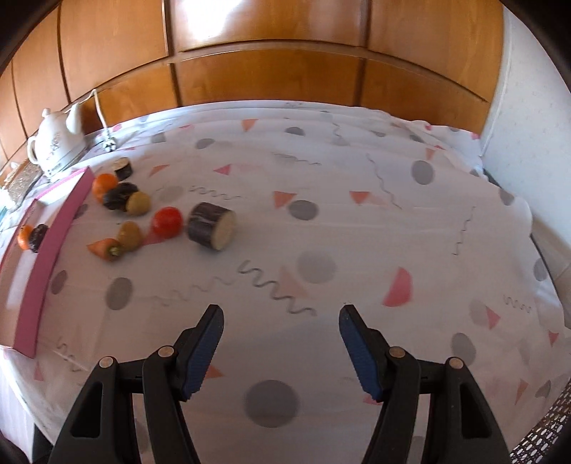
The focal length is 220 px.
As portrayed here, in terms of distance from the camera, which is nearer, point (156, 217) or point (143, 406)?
point (143, 406)

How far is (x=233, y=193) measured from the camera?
0.743ft

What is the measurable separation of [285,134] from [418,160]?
19.4 centimetres

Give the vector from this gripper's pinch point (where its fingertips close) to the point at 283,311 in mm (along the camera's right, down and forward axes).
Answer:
(1, 6, 16)

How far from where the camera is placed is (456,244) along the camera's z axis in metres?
0.181

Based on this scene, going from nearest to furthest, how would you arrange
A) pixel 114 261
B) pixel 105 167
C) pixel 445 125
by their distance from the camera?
pixel 114 261
pixel 105 167
pixel 445 125

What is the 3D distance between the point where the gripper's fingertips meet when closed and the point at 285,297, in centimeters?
2.3

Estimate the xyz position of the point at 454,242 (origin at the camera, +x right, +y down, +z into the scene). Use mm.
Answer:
(189, -8, 183)

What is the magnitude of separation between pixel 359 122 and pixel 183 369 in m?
0.451

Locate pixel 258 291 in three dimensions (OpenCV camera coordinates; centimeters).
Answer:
(-1.5, 3.1, 15.5)

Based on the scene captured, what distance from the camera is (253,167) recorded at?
25.9 cm

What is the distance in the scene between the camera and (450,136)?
11.62 inches

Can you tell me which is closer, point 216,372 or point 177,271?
point 216,372

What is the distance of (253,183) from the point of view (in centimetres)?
23.8

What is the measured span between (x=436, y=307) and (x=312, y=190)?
170 mm

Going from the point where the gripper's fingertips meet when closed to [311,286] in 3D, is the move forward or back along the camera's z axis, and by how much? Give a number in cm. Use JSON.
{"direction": "forward", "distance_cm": 2.9}

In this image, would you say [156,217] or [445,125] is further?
[445,125]

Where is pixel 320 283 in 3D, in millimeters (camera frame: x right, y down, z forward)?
(29, 25, 159)

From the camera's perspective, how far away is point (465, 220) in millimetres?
196

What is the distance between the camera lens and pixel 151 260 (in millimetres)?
170

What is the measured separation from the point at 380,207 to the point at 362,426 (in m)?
0.202

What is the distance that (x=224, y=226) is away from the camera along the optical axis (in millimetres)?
165

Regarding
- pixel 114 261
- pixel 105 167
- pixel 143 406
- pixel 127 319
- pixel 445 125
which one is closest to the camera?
pixel 143 406

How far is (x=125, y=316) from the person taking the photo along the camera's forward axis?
5.30 inches

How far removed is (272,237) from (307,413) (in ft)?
0.456

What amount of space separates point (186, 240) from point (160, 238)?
0.093ft

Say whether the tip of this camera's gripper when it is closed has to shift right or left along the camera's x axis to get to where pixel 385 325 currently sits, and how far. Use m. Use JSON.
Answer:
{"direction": "right", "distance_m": 0.073}
